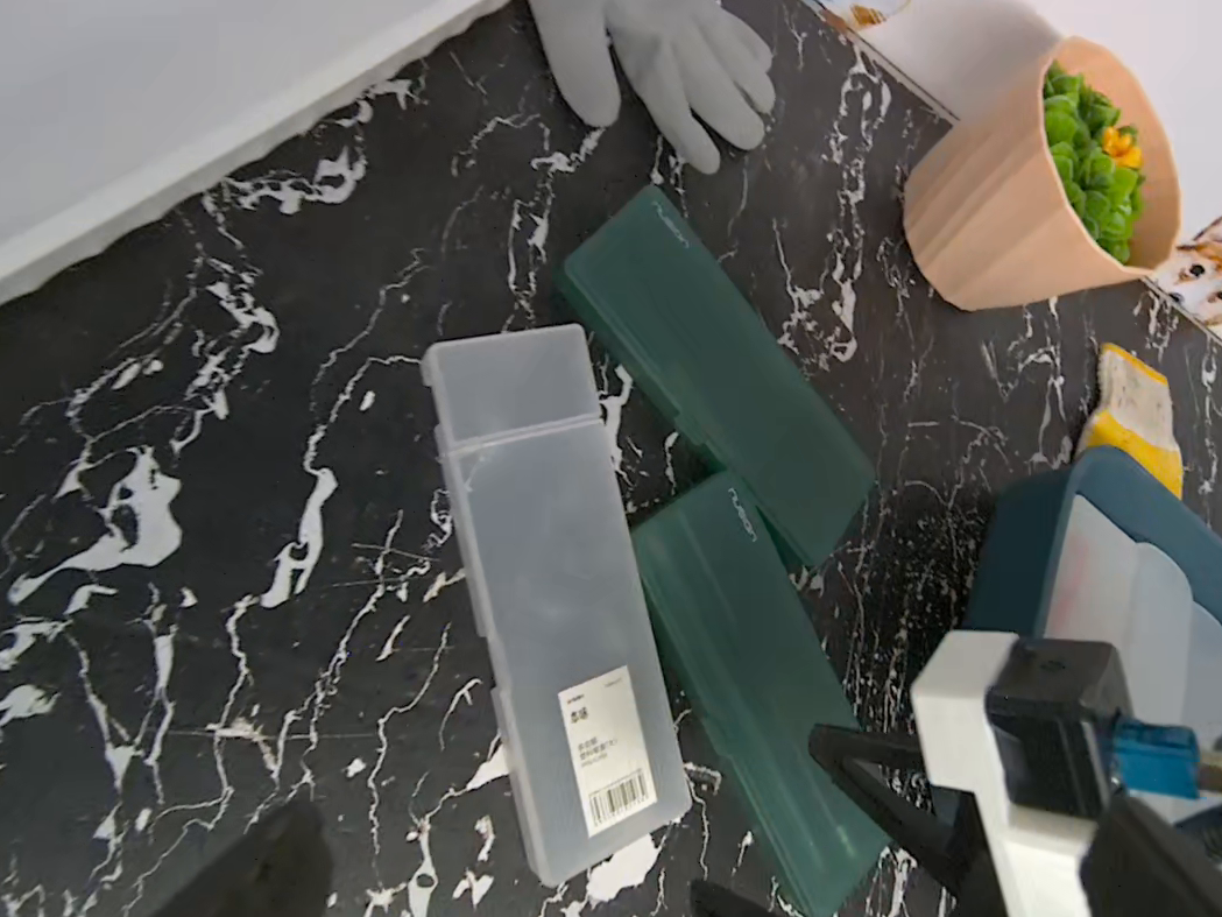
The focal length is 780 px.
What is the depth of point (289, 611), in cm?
29.9
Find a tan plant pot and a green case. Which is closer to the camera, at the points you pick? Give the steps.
Tan plant pot: at (998, 237), depth ≈ 45.3 cm
Green case: at (657, 301), depth ≈ 38.2 cm
Comparison: 38.2 < 45.3
Closer to the camera: green case
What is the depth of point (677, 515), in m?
0.37
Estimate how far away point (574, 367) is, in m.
0.35
